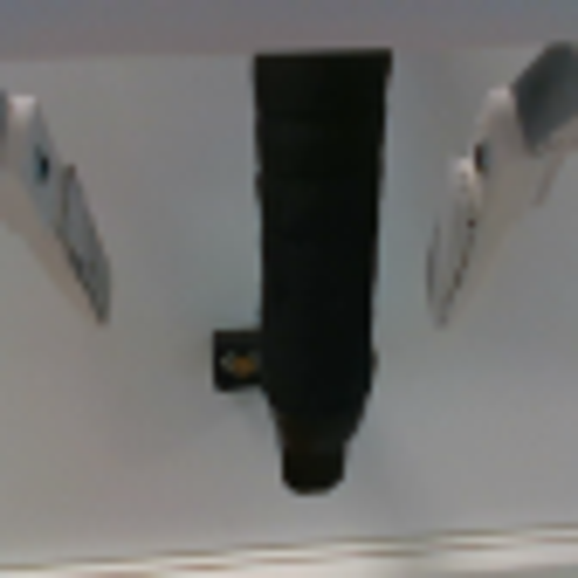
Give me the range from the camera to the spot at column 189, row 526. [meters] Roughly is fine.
It's 0.33 m away.
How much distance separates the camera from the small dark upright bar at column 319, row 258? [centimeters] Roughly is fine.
The depth is 17 cm.
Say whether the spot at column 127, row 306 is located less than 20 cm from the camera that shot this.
no
